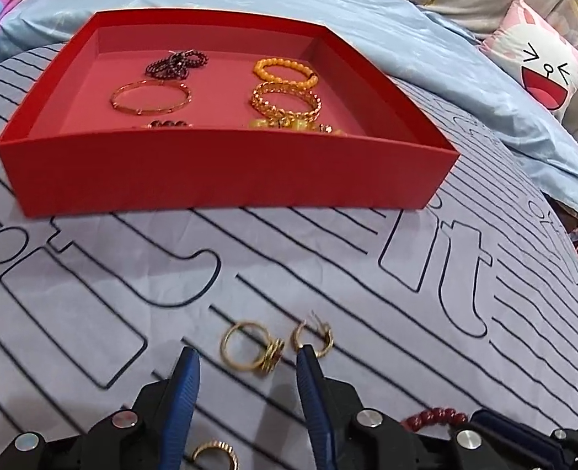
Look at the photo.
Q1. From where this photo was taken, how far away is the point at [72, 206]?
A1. 0.139 m

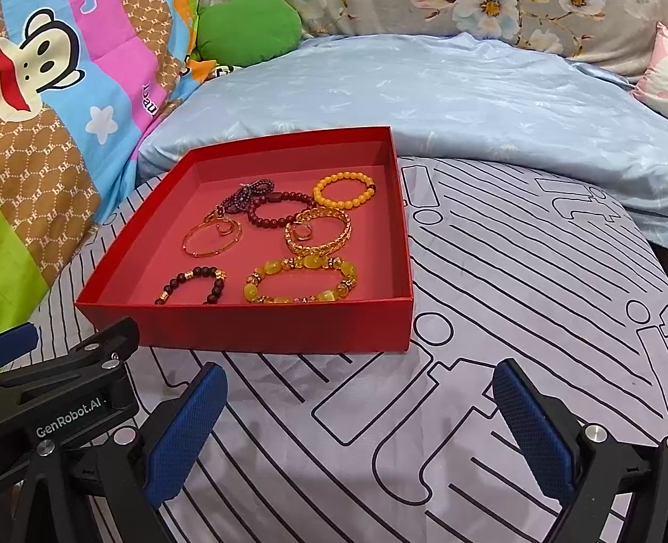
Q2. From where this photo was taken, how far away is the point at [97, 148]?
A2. 0.361 m

